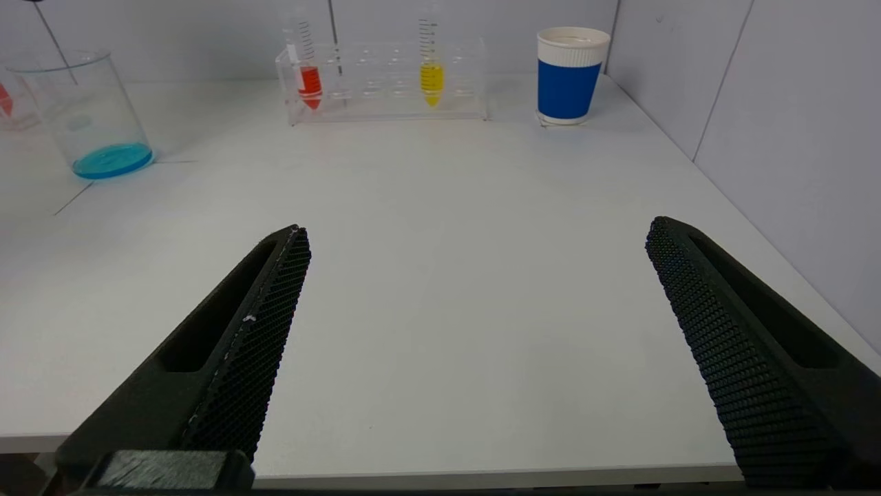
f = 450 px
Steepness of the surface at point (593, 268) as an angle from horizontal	0 degrees
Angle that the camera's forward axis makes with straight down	52 degrees
